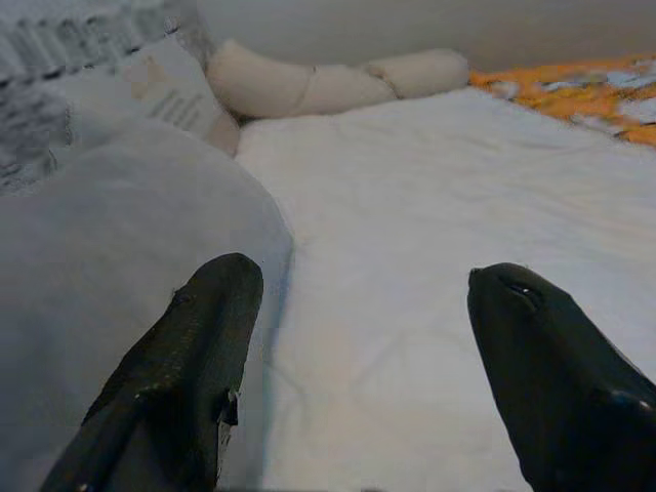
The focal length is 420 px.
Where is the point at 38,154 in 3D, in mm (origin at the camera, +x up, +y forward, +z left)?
(91, 397, 280)

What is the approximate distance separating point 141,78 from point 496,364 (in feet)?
2.443

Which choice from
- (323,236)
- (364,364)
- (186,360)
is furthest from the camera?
(323,236)

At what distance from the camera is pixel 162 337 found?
6.8 cm

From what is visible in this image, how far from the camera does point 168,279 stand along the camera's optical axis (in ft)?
0.890

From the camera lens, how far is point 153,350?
0.065m

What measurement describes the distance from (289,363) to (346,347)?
0.056m

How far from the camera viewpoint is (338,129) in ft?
3.252

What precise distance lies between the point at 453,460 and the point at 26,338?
0.280m

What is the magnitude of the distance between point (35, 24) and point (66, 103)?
0.333 ft

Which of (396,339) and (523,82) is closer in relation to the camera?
(396,339)

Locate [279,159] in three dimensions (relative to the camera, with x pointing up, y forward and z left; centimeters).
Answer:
(18.5, 86.5, 10.6)

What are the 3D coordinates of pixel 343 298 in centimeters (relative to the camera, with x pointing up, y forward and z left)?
(-5.6, 46.2, -1.5)

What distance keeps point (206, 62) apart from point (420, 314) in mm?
926

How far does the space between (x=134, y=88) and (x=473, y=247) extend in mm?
550

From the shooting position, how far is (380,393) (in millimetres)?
353

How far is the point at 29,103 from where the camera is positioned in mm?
405

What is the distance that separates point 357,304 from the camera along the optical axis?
0.452 metres

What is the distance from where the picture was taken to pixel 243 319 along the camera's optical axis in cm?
8.9

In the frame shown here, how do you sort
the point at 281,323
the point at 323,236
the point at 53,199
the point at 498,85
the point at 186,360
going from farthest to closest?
the point at 498,85
the point at 323,236
the point at 281,323
the point at 53,199
the point at 186,360

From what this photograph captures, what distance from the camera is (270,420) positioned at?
340 mm

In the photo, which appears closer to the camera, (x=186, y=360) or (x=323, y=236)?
(x=186, y=360)

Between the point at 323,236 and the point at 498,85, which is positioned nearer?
the point at 323,236
